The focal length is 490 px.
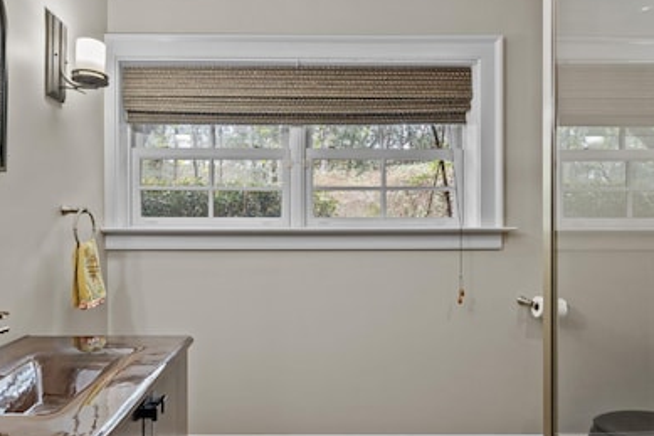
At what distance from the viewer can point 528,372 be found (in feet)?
7.78

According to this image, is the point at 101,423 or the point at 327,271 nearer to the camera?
the point at 101,423

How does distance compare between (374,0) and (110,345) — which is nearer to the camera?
(110,345)

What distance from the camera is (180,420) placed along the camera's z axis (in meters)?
1.41

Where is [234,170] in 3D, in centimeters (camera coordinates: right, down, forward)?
(-46, -23, 236)

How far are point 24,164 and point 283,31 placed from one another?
1.31 metres

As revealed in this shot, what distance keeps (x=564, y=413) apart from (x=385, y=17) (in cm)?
180

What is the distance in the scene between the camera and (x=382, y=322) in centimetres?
232

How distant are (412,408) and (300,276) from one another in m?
0.82

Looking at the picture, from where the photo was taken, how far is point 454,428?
2341 millimetres

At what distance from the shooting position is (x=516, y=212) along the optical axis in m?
2.39

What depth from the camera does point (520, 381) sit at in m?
2.37

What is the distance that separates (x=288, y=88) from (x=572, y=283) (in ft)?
4.78

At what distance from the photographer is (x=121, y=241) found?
2.22 m

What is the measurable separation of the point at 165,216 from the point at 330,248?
0.81 metres

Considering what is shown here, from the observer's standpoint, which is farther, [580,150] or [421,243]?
[421,243]

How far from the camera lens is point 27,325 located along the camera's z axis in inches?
60.8

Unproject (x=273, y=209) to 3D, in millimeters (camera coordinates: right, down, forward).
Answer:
(-270, -41, 2378)

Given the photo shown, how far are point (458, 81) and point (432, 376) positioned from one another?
54.8 inches

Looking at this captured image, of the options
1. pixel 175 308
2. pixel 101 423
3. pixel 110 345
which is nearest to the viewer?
pixel 101 423

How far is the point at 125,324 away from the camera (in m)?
2.22

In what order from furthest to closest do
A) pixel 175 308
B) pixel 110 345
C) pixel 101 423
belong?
pixel 175 308
pixel 110 345
pixel 101 423

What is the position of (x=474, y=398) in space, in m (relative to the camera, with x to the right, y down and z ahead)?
(0.69, 0.85, 2.35)
